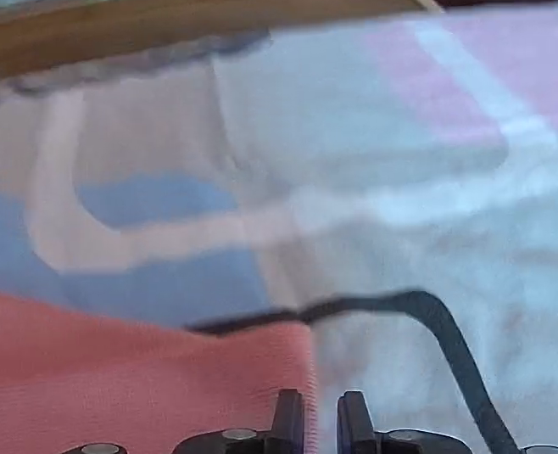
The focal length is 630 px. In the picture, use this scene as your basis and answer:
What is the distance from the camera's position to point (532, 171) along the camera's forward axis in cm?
26.3

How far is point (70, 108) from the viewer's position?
0.348m

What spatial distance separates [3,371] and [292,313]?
0.101 meters

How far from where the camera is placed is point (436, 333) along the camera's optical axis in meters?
0.199

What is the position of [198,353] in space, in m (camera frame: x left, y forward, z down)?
(0.023, 0.178, 0.036)

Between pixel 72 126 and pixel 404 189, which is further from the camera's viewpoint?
pixel 72 126

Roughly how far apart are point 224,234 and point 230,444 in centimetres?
15.6

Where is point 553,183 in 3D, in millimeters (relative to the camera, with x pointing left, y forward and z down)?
(-118, 255, -20)

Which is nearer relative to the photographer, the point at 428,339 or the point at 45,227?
the point at 428,339

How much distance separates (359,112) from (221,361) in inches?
7.05

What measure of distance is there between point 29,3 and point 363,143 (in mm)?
2238

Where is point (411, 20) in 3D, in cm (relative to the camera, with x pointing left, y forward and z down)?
(-8.9, 41.0, -14.1)

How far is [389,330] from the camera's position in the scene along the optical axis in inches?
7.97

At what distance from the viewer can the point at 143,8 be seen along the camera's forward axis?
1618mm

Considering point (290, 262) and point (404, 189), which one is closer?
point (290, 262)

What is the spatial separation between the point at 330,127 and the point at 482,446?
179mm

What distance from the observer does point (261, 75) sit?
1.157 feet

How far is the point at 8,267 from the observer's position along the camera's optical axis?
0.242 metres

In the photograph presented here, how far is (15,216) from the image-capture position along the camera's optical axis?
0.886ft

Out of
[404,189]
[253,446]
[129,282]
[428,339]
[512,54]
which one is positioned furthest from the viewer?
[512,54]

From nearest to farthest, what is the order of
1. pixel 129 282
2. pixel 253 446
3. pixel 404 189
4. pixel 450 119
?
pixel 253 446 < pixel 129 282 < pixel 404 189 < pixel 450 119

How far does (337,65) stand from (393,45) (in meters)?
0.046

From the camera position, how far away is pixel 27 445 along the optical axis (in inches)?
5.97
